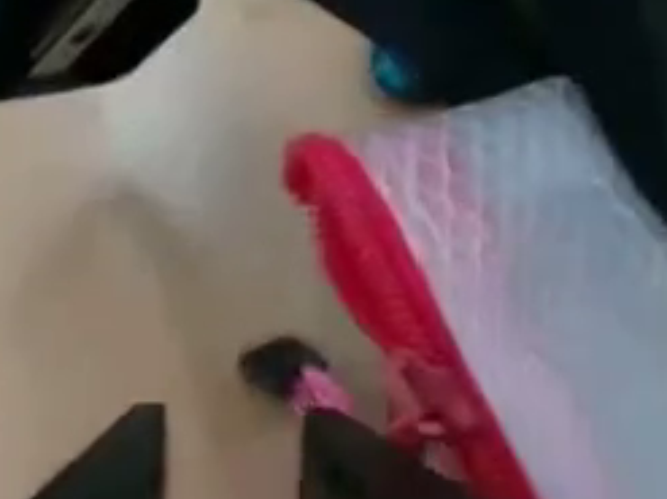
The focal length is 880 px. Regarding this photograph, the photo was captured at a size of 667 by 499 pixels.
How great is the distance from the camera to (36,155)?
0.659 feet

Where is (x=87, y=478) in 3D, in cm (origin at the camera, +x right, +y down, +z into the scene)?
(-2.3, 2.1, 7.8)

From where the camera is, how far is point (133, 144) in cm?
20.6

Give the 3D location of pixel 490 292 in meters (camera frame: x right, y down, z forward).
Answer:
(0.018, 0.005, 0.109)

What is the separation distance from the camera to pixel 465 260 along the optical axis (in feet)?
0.36

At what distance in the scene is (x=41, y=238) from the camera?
0.596 feet

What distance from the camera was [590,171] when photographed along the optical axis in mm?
116

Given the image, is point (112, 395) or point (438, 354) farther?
point (112, 395)

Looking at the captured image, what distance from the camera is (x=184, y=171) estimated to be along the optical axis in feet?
0.66

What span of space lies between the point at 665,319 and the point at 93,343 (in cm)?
9.9

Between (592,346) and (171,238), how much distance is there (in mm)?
101

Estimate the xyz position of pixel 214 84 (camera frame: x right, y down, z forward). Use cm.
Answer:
(-3.1, -4.2, 22.5)

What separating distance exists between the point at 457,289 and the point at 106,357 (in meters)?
0.08

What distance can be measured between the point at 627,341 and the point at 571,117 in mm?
29

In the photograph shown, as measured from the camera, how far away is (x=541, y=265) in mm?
111

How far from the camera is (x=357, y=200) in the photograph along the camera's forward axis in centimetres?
11.2

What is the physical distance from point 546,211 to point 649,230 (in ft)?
0.04

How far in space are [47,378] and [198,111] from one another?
8.6cm

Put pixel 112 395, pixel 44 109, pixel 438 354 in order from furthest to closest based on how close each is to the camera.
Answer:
pixel 44 109 > pixel 112 395 > pixel 438 354

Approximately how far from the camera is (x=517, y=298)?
0.358 ft

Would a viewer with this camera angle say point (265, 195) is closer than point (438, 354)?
No

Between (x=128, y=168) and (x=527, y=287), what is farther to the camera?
(x=128, y=168)

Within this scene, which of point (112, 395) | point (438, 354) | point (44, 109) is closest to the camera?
point (438, 354)
